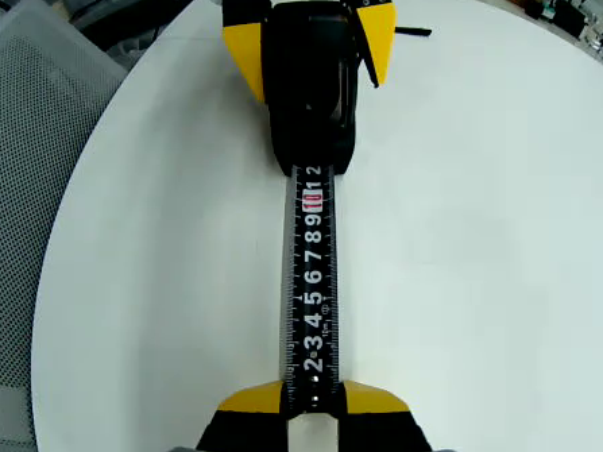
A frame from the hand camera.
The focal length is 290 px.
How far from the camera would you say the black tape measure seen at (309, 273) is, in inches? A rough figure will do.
Depth: 5 in.

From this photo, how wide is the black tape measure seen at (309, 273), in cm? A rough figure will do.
2 cm or so.

